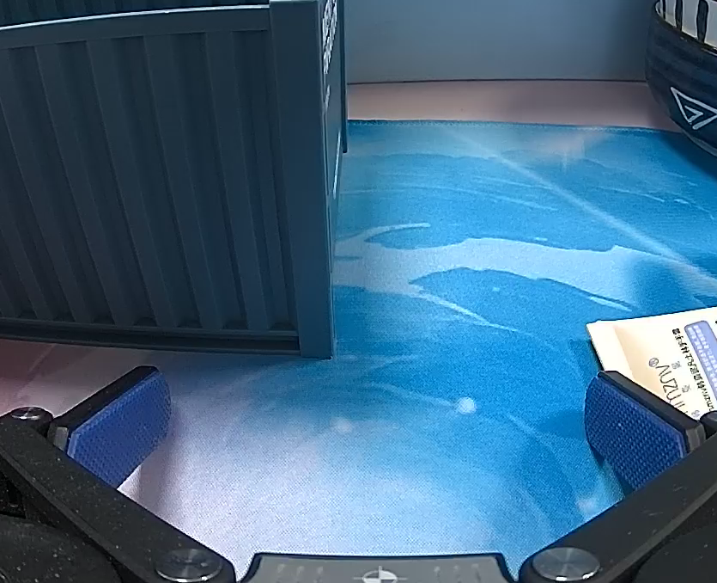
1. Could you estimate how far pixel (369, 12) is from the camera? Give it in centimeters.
The depth is 26.9 cm.
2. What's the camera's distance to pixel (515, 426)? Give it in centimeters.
Roughly 15.4 cm from the viewpoint.
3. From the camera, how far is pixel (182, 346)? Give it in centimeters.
Depth: 17.1 cm.
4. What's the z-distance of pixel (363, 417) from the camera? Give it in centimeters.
Around 15.8 cm.
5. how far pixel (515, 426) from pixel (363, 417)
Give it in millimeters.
The distance is about 38 mm.
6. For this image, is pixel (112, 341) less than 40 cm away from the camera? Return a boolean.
True
